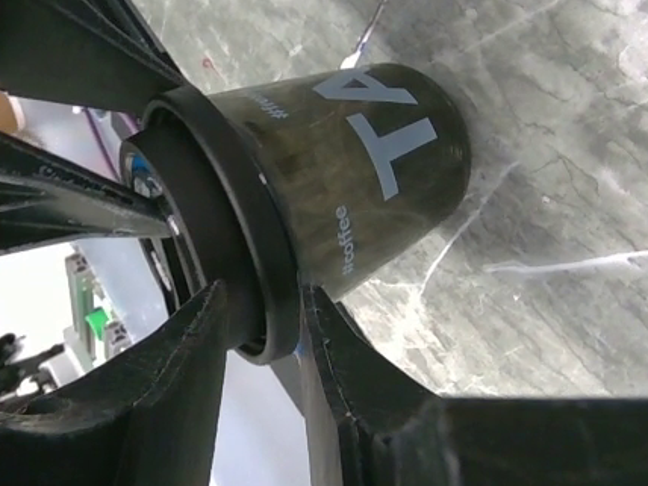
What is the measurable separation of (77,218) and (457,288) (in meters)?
0.152

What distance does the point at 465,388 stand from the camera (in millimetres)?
274

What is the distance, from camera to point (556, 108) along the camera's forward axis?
184mm

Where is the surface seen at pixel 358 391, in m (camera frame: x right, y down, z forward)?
(0.005, 0.020, 0.083)

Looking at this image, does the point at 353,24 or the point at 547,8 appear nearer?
the point at 547,8

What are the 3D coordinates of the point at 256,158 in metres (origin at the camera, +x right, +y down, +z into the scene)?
(-0.018, -0.022, 0.154)

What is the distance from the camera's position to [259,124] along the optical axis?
161mm

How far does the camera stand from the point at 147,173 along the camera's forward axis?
167mm

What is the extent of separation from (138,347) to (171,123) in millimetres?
83

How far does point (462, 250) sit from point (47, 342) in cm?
231.1

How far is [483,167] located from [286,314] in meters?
0.098

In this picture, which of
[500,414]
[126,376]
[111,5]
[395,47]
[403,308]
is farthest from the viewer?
[111,5]

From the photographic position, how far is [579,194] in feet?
0.624

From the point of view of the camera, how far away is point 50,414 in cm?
6.8

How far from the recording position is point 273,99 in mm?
172

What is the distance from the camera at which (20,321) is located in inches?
88.23

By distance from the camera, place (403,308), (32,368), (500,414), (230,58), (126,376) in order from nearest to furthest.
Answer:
(500,414) < (126,376) < (403,308) < (230,58) < (32,368)

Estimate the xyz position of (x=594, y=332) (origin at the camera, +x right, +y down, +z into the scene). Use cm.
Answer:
(9.0, 3.0, 20.7)

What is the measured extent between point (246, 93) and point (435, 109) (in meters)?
0.066

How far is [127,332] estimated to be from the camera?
80.1cm

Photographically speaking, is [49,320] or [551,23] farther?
[49,320]

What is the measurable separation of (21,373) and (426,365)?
2.153 meters

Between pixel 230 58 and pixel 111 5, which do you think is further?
pixel 111 5
